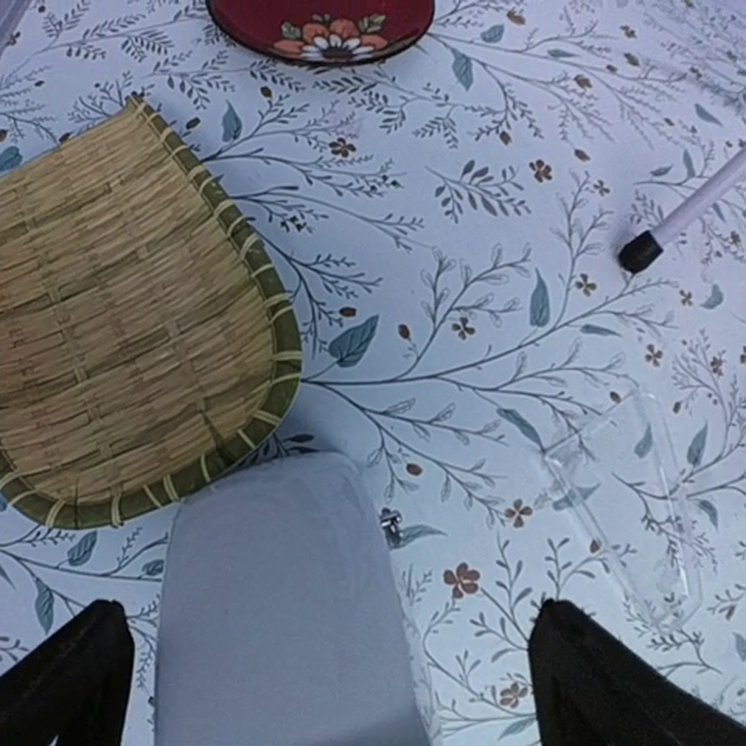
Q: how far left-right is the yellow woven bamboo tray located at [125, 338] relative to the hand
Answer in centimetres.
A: 10.5 cm left, more or less.
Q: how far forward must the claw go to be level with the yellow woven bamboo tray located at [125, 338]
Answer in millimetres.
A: 175 mm.
